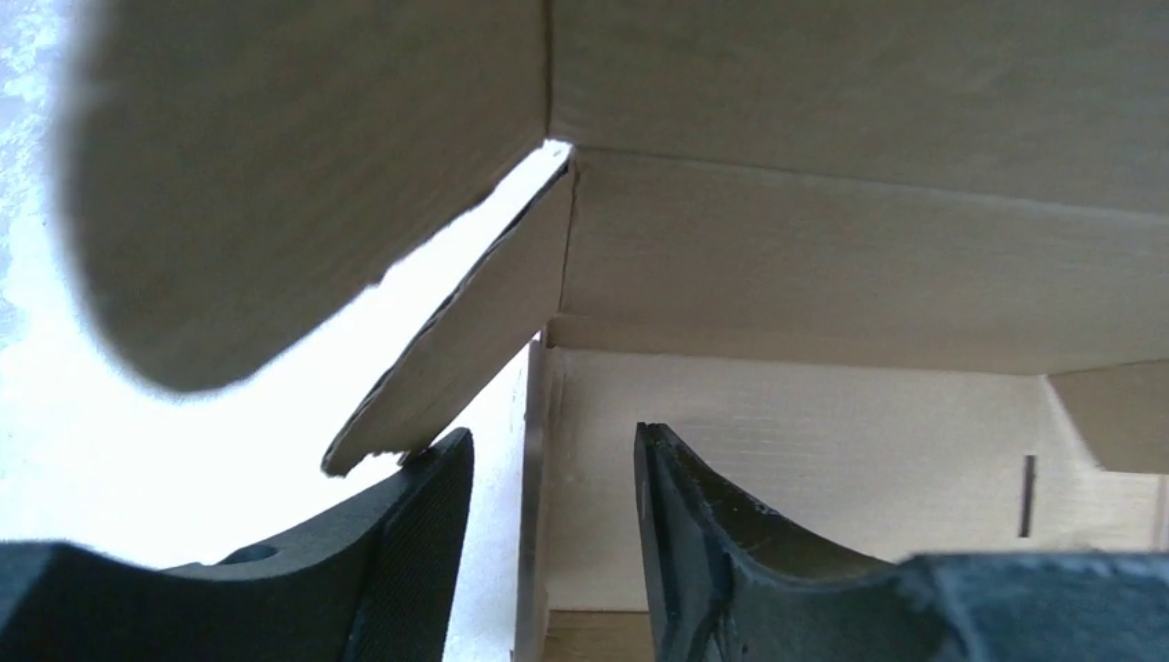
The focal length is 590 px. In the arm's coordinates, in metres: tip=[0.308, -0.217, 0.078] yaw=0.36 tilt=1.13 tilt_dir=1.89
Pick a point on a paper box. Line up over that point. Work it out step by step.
Paper box: pixel (830, 265)
Where the gripper would land: (554, 451)
Error right in the picture ≈ 0.044 m
Error up in the picture ≈ 0.023 m
Picture right, in the arm's axes = (cos(yaw), sin(yaw)) = (cos(0.36), sin(0.36)) = (0.936, 0.352)
Picture up, in the arm's axes = (-sin(yaw), cos(yaw)) = (-0.352, 0.936)
Move = error right × picture right + error up × picture up = 0.044 × (0.936, 0.352) + 0.023 × (-0.352, 0.936) = (0.033, 0.037) m
Goal = tip + move = (0.308, -0.217) + (0.033, 0.037) = (0.341, -0.180) m
Length of the move = √(0.033² + 0.037²) = 0.050 m
Lined up to begin with (within 0.02 m)? 0.050 ≥ 0.02, so no
